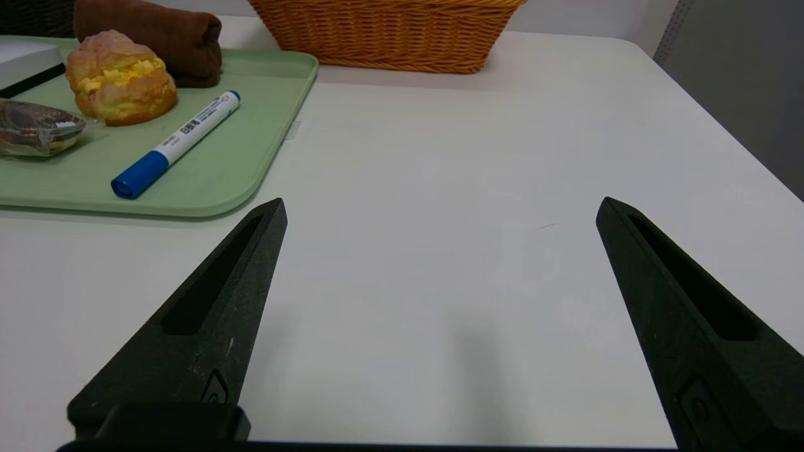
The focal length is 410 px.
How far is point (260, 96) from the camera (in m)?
0.381
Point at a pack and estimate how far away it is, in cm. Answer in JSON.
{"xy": [34, 129], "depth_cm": 27.8}
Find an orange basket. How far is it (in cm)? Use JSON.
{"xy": [389, 34], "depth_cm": 41.3}
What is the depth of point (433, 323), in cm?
20.9
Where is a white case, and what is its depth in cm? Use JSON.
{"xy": [24, 63], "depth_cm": 37.1}
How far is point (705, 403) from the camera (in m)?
0.071
